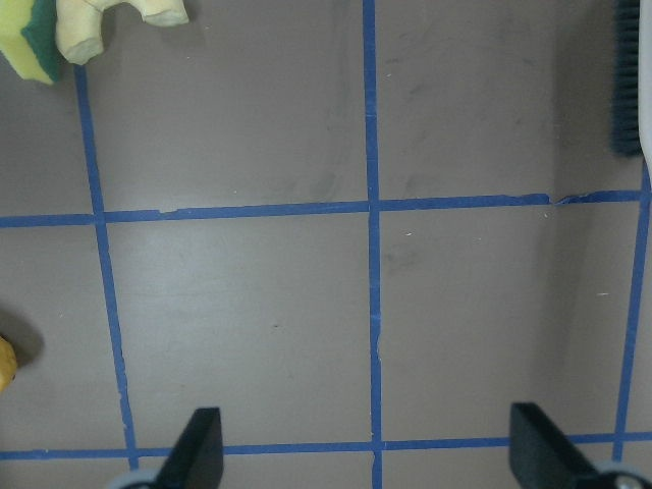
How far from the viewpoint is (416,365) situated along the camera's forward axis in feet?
1.48

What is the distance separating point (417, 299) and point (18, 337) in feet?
1.25

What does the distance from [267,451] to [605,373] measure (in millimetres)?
338

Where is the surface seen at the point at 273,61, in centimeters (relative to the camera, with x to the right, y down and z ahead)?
(-4.9, -15.0, 39.2)

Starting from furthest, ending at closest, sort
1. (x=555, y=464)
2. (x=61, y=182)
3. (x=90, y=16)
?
(x=61, y=182) > (x=90, y=16) > (x=555, y=464)

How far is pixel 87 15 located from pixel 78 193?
0.483ft

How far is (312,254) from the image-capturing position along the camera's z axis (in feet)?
1.40

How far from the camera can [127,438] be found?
472mm

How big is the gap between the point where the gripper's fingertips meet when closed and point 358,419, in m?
0.33

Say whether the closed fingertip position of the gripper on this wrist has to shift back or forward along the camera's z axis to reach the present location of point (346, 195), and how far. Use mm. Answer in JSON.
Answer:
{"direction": "forward", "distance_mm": 256}

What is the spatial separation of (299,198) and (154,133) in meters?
0.14

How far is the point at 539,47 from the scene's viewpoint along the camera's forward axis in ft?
1.27

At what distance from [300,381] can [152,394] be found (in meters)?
0.15

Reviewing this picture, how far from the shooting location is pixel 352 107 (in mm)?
399

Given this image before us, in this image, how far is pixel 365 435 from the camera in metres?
0.47

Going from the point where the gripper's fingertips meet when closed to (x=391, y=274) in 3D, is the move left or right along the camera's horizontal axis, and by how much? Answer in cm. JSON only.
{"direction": "right", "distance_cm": 4.4}

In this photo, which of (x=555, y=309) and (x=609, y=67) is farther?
(x=555, y=309)

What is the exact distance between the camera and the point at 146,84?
398mm

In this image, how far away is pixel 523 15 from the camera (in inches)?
15.06

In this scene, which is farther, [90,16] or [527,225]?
[527,225]

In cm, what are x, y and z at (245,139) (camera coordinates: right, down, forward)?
(-7.5, -8.8, 40.6)

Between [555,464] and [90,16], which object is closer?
[555,464]

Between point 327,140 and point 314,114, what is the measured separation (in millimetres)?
24

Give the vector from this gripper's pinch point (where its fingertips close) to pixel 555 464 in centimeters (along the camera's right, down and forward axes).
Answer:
(4.4, -0.5, -4.4)

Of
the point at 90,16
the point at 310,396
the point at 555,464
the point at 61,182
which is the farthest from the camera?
the point at 310,396

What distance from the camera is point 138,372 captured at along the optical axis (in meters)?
0.46

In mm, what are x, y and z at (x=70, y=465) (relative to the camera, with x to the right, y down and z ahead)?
(-268, 229, 480)
